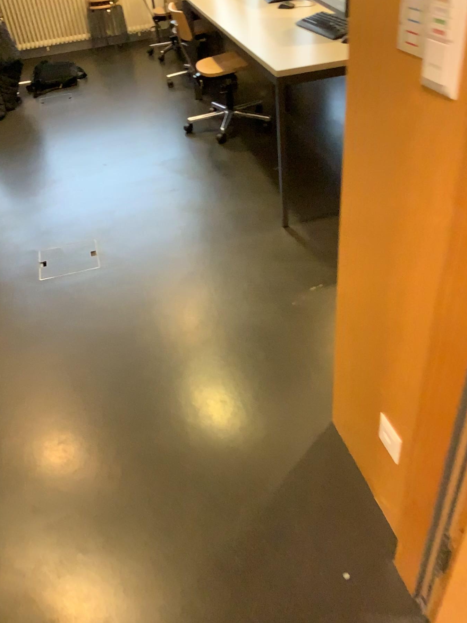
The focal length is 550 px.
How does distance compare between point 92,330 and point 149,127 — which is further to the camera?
point 149,127

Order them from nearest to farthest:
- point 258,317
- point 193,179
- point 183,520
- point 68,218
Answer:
1. point 183,520
2. point 258,317
3. point 68,218
4. point 193,179

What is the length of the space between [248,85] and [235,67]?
0.67 meters

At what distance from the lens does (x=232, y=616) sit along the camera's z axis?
1310 mm

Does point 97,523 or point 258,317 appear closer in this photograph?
point 97,523

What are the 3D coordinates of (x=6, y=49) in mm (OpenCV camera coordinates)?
(-1850, -2134, 4495)

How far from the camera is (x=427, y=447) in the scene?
1.05 metres

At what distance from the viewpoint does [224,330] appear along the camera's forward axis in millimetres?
2154

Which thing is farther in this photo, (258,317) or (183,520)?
(258,317)

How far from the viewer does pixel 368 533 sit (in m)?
1.45

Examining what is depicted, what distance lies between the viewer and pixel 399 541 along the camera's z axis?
51.8 inches

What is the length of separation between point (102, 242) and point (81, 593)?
1.77 metres

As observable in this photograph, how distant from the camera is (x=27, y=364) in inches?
82.6

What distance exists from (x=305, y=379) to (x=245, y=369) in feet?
0.71

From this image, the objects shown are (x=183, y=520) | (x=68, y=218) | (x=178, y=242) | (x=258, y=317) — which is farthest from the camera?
(x=68, y=218)

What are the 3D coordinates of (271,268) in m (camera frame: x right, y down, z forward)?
(0.17, -0.19, 2.47)

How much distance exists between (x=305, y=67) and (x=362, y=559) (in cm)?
194

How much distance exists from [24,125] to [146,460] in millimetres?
3616

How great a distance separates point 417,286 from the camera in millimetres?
1011

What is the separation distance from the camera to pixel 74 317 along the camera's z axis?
231 centimetres

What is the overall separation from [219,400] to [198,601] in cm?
66

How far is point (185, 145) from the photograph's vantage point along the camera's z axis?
3.71 metres

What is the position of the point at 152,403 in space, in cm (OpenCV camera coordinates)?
(-28, 31, 188)
